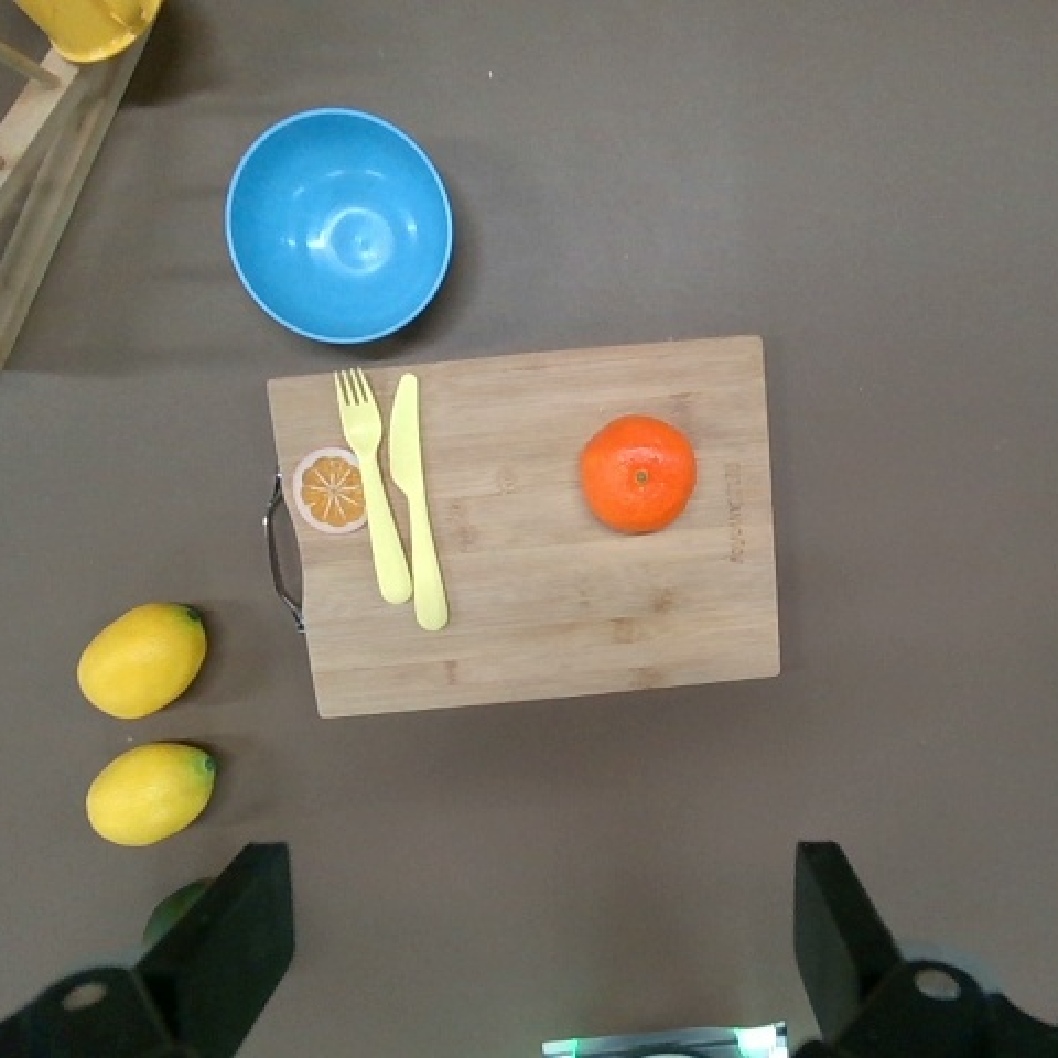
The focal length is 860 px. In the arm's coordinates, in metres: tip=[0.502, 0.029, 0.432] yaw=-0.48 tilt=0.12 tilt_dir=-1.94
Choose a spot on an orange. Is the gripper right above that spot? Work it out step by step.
Orange: at (640, 461)
Going straight down, the gripper lands at: (575, 500)
Gap right in the picture ≈ 0.041 m
Gap up in the picture ≈ 0.032 m
Picture right, in the arm's axes = (cos(yaw), sin(yaw)) = (cos(-0.48), sin(-0.48)) = (0.887, -0.462)
Picture up, in the arm's axes = (-sin(yaw), cos(yaw)) = (0.462, 0.887)
Move = gap right · picture right + gap up · picture up = 0.041 · (0.887, -0.462) + 0.032 · (0.462, 0.887) = (0.051, 0.009) m
Goal = tip + move = (0.502, 0.029) + (0.051, 0.009) = (0.553, 0.038) m
Distance to move = √(0.051² + 0.009²) = 0.052 m
Lined up (within 0.02 m)? 0.052 ≥ 0.02, so no
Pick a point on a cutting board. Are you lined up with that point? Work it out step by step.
Cutting board: at (571, 607)
Going straight down, the gripper lands at: (575, 500)
Gap right in the picture ≈ -0.004 m
Gap up in the picture ≈ -0.074 m
Picture right, in the arm's axes = (cos(yaw), sin(yaw)) = (cos(-0.48), sin(-0.48)) = (0.887, -0.462)
Picture up, in the arm's axes = (-sin(yaw), cos(yaw)) = (0.462, 0.887)
Move = gap right · picture right + gap up · picture up = -0.004 · (0.887, -0.462) + (-0.074) · (0.462, 0.887) = (-0.038, -0.064) m
Goal = tip + move = (0.502, 0.029) + (-0.038, -0.064) = (0.464, -0.035) m
Distance to move = √((-0.038)² + (-0.064)²) = 0.074 m
Lined up (within 0.02 m)? 0.074 ≥ 0.02, so no
